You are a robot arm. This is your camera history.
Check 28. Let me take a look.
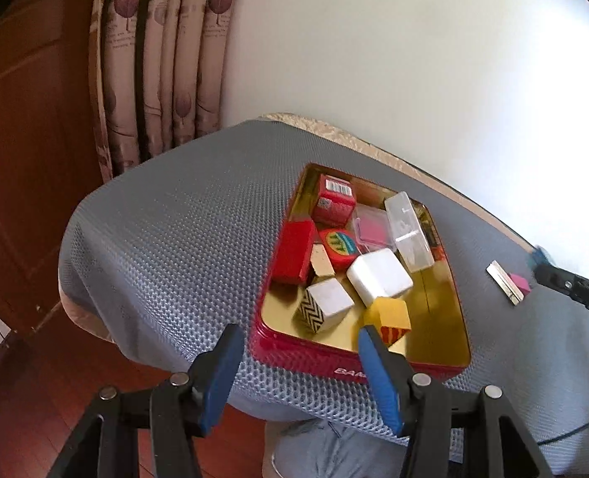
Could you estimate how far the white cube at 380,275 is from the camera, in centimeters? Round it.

23 centimeters

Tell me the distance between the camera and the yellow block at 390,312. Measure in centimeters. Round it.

21 centimeters

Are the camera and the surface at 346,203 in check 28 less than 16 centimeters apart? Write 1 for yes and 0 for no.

0

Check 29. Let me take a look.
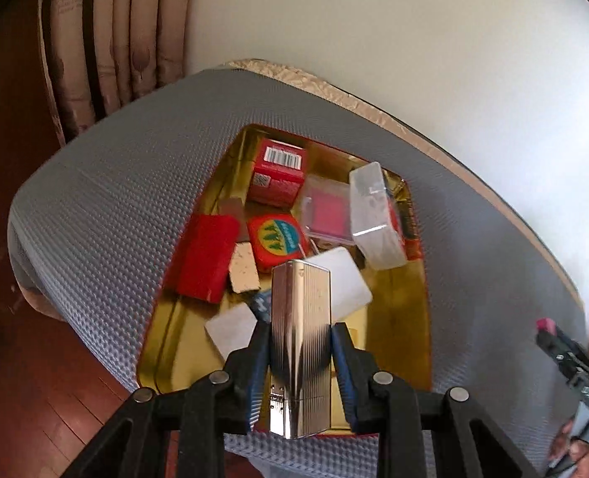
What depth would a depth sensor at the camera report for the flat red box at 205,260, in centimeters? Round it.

17 centimeters

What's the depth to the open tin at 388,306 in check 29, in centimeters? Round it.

22 centimeters

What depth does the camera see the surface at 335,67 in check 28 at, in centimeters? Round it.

57 centimeters

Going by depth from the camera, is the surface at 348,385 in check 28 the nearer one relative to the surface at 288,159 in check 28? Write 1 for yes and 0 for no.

1

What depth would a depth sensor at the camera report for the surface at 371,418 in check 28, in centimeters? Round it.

17 centimeters

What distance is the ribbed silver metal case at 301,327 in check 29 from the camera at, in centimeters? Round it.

10 centimeters

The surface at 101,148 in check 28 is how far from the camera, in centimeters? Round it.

52 centimeters

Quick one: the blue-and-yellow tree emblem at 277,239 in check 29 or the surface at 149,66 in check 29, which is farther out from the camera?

the surface at 149,66 in check 29

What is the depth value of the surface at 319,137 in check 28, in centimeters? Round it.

56 centimeters

